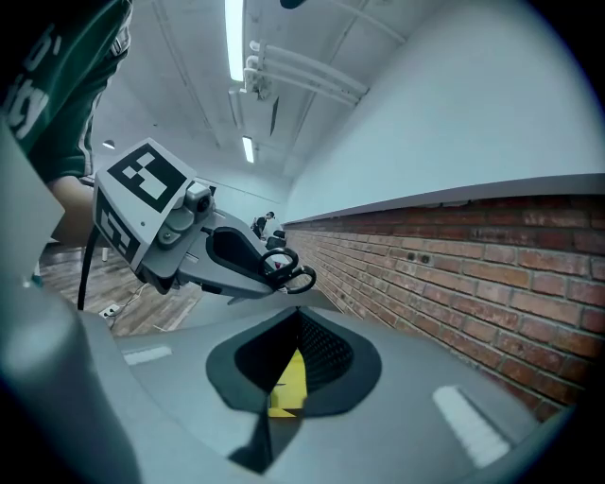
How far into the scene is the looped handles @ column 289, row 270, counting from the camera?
0.5 feet.
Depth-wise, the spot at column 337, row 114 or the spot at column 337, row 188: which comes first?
The spot at column 337, row 188.
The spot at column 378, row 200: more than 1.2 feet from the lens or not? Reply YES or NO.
YES.
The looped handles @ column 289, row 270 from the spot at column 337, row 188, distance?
3.9 feet.
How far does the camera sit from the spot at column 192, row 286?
5.8 feet.
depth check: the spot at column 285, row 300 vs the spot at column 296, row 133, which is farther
The spot at column 296, row 133.
